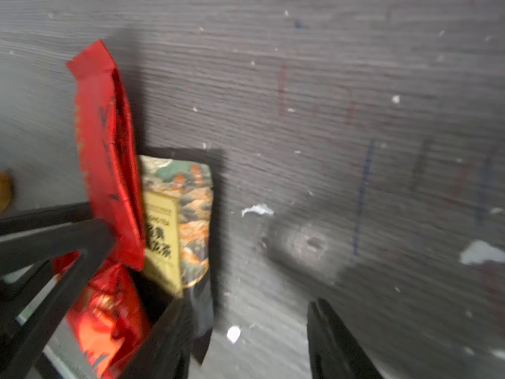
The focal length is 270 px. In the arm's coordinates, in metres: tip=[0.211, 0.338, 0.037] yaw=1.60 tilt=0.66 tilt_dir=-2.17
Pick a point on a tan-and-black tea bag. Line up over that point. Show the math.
Tan-and-black tea bag: at (183, 215)
Where the gripper would land: (285, 282)
Error right in the image ≈ -0.044 m
Error up in the image ≈ 0.023 m
Image right, in the arm's axes = (cos(yaw), sin(yaw)) = (cos(1.60), sin(1.60)) = (-0.029, 1.000)
Image up, in the arm's axes = (-sin(yaw), cos(yaw)) = (-1.000, -0.029)
Move = error right × image right + error up × image up = -0.044 × (-0.029, 1.000) + 0.023 × (-1.000, -0.029) = (-0.022, -0.045) m
New position = tip + move = (0.211, 0.338) + (-0.022, -0.045) = (0.189, 0.293) m
Length of the move = √((-0.022)² + (-0.045)²) = 0.050 m
Already lined up (within 0.02 m)? 0.050 ≥ 0.02, so no
